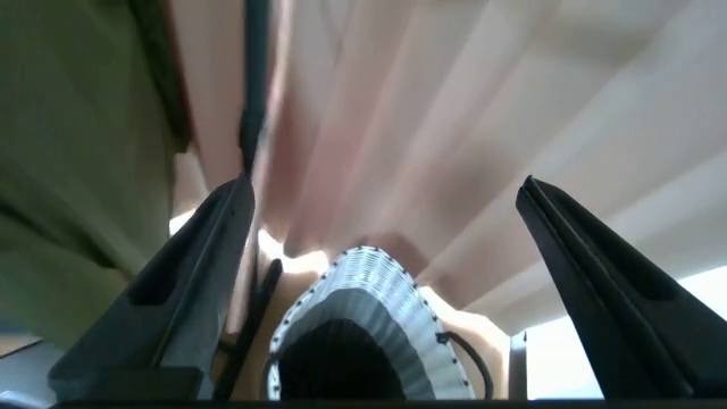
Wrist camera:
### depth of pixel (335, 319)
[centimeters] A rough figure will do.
Its depth is about 96 centimeters.

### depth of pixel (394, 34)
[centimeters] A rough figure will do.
Its depth is about 45 centimeters.

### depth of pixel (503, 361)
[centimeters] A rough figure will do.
Its depth is about 116 centimeters.

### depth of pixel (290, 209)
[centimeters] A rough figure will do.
Its depth is about 92 centimeters.

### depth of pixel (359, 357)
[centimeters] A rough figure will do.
Its depth is about 97 centimeters.

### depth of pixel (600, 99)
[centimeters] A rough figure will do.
Its depth is about 48 centimeters.

